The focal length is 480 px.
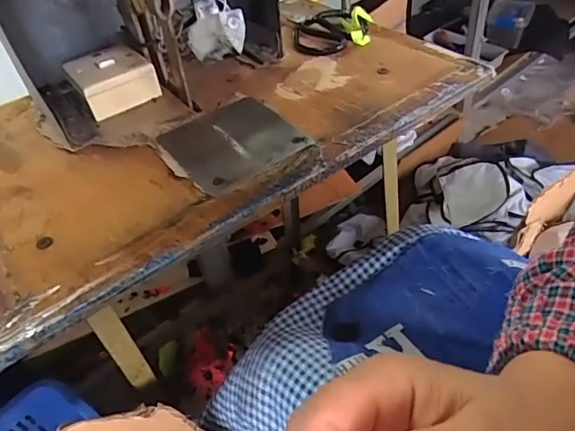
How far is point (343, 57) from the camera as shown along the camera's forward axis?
0.634m

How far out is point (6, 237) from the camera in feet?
1.484

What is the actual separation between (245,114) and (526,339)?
0.416m

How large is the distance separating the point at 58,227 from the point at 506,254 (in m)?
0.444

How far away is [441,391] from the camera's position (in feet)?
0.539

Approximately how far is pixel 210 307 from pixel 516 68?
144.6 centimetres

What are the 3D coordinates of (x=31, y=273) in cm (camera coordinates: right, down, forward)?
(-21.8, 5.0, 41.6)

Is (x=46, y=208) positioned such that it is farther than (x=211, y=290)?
No

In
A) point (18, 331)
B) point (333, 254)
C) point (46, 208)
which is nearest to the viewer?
point (18, 331)

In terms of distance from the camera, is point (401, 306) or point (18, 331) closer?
point (18, 331)

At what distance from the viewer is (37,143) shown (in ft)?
1.854

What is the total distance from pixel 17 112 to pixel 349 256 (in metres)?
0.878

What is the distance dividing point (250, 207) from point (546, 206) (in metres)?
0.523

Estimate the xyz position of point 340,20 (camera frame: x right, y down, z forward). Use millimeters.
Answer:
(77, -284, 694)

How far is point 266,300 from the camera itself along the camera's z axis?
1260mm

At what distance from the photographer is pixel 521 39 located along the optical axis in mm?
1807

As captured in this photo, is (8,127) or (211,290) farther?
(211,290)

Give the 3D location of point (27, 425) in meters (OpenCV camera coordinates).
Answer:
(-0.458, 0.371, 0.861)

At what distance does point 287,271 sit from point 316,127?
2.462 feet

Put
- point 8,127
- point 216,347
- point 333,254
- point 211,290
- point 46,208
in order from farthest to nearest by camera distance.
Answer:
1. point 333,254
2. point 216,347
3. point 211,290
4. point 8,127
5. point 46,208

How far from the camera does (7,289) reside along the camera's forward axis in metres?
0.405

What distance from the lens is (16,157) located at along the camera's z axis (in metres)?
0.552

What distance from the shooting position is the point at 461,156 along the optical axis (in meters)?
1.538
